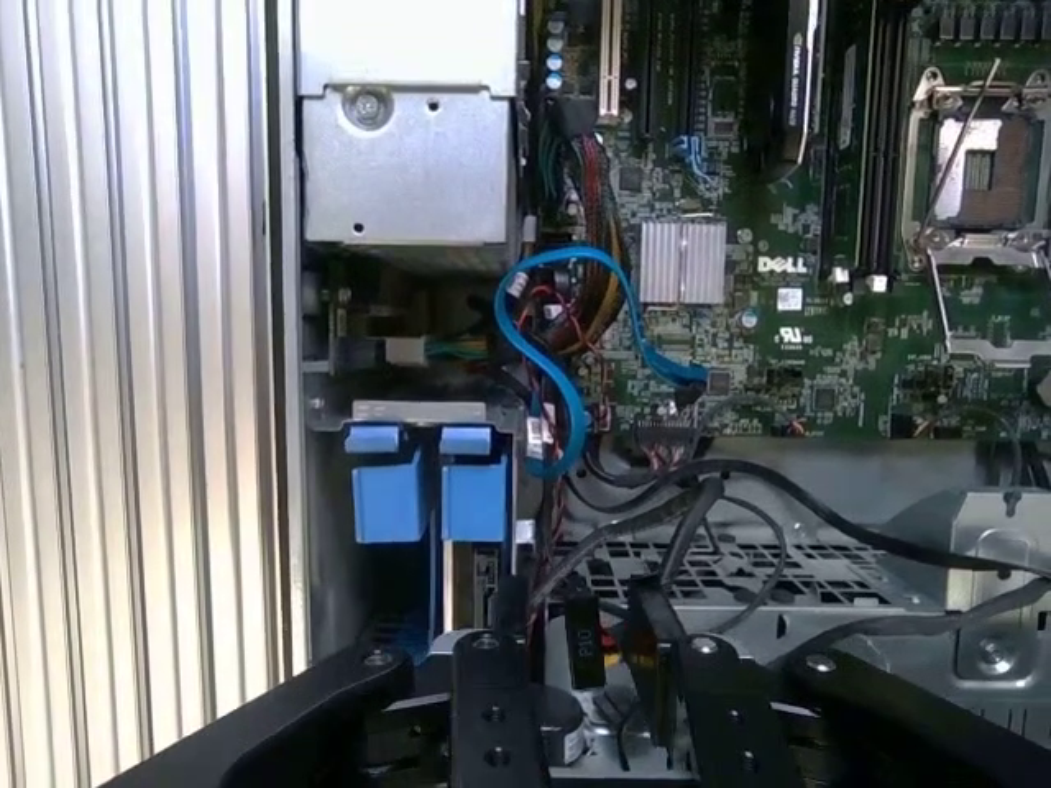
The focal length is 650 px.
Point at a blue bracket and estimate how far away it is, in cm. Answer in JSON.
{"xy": [477, 483], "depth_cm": 21.5}
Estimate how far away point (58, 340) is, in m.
0.363
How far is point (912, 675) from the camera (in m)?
0.283
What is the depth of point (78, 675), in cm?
38.1
